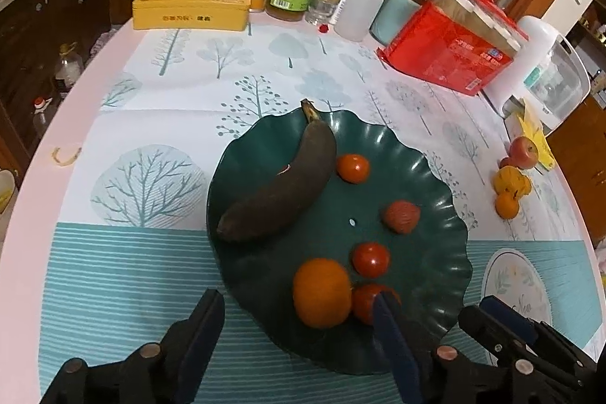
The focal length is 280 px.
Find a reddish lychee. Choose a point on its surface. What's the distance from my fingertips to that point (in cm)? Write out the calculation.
Where the fingertips would meet: pixel (294, 297), depth ~ 13.1 cm
Reddish lychee: pixel (401, 216), depth ~ 23.0 cm
Ahead = object depth - fingertip depth = 23.0 - 13.1 = 9.9 cm
Right of the fingertips ~ 9.0 cm
Down from the fingertips ~ -4.1 cm
Straight-line distance = sqrt(ahead**2 + right**2 + down**2) = sqrt(9.9**2 + 9.0**2 + (-4.1)**2) = 14.0 cm
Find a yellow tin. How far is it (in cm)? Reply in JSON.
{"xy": [191, 9], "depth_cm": 30.5}
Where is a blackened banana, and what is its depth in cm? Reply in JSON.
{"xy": [283, 183], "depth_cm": 20.4}
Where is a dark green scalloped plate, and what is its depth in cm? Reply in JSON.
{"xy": [431, 206], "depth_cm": 26.9}
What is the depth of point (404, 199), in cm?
27.1
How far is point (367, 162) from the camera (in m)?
0.246
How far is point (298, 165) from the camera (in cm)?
21.6
